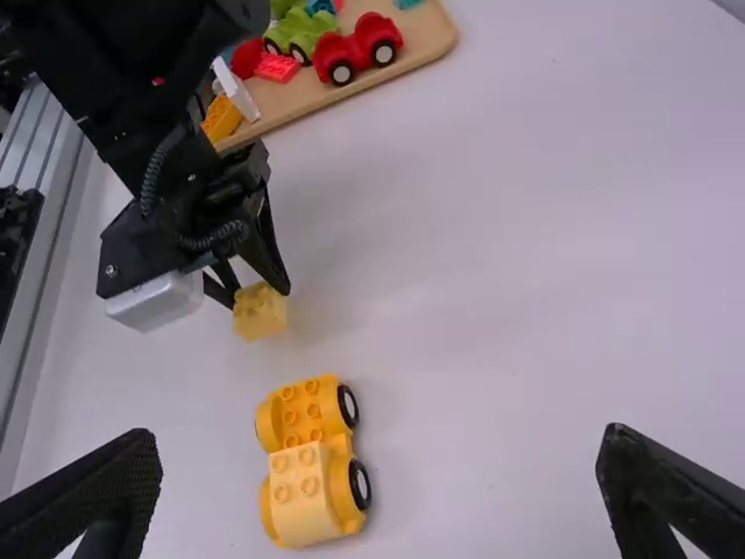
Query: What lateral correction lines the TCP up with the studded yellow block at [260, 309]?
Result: Looks like 8.0 cm left.
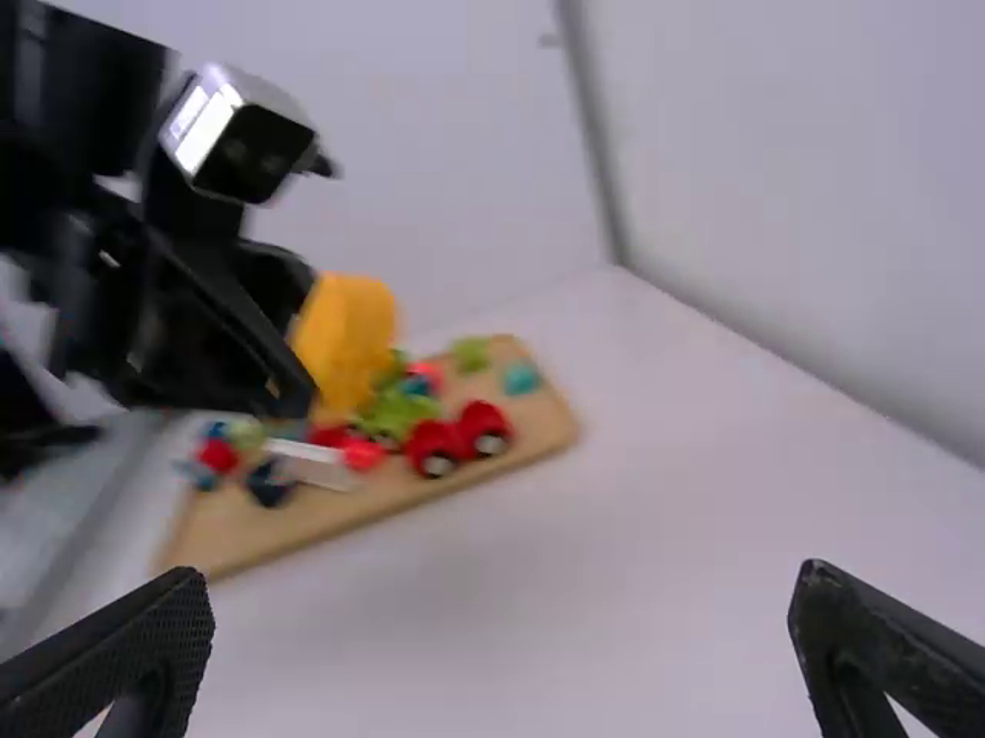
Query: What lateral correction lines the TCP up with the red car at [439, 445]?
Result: Looks like 4.9 cm left.
